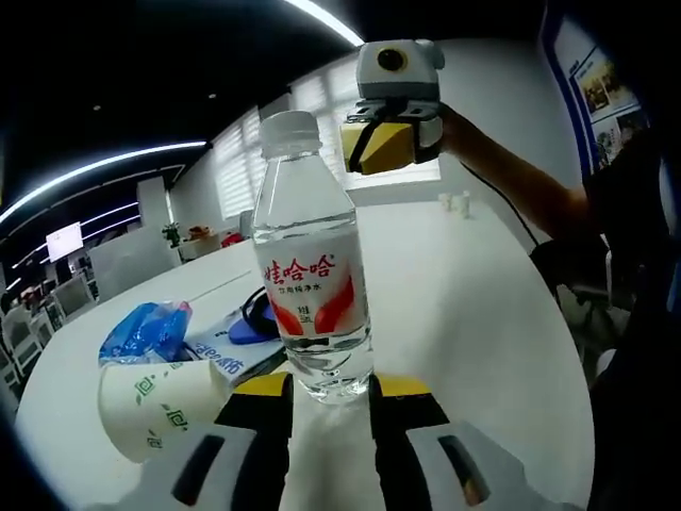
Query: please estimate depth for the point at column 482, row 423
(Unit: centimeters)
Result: Maybe 9.2 cm.
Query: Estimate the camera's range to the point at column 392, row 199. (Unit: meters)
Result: I'd say 2.202 m.
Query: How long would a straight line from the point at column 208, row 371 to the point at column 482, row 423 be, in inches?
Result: About 6.5 in.
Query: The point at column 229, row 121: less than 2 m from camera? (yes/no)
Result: no
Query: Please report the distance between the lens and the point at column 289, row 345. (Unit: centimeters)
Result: It's about 11.7 cm away.
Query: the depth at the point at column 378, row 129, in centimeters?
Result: Close to 12.1 cm.
